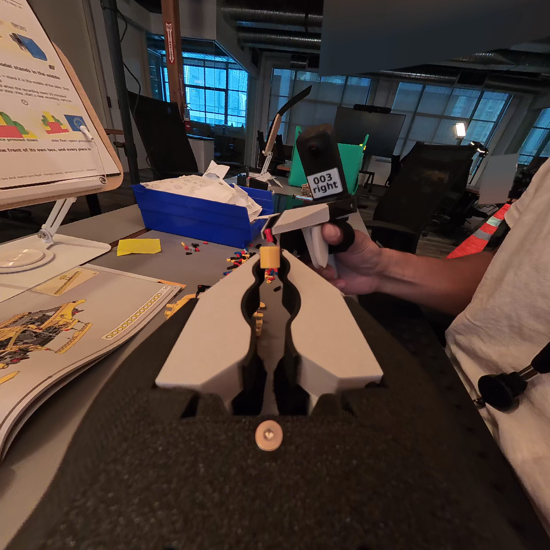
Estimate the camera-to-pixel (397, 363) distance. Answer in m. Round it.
It's roughly 0.07 meters from the lens.
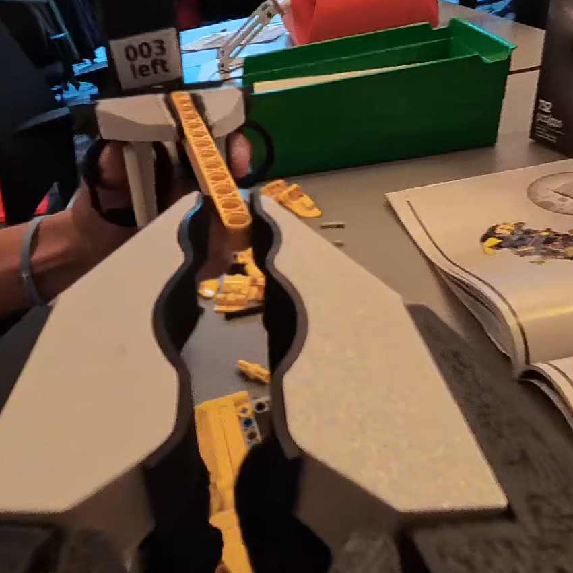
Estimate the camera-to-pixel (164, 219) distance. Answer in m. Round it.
It's roughly 0.12 meters from the lens.
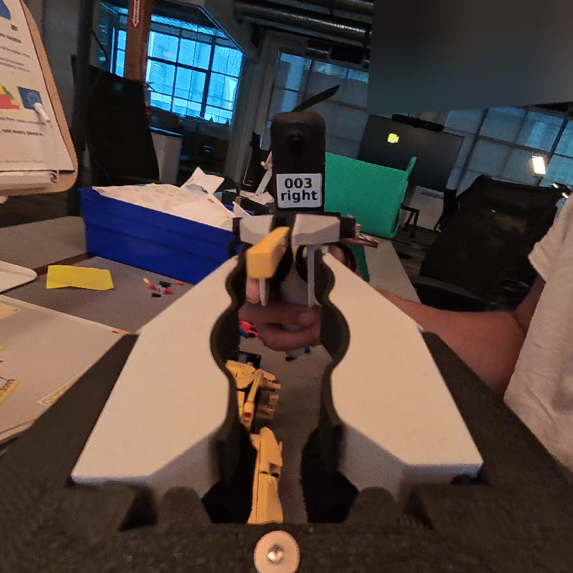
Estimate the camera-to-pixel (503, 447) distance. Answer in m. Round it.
It's roughly 0.07 meters from the lens.
